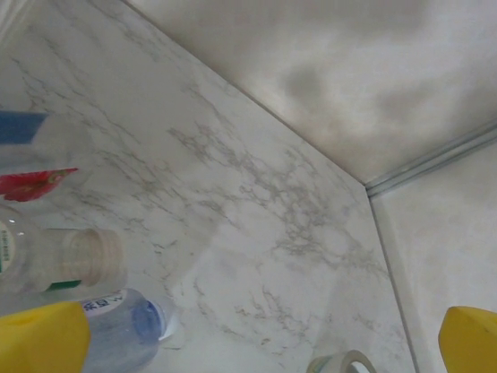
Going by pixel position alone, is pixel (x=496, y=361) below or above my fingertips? below
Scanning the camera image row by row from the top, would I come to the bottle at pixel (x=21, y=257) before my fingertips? yes
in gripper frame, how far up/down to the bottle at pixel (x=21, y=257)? 0.041m down
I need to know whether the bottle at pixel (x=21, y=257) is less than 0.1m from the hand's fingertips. no
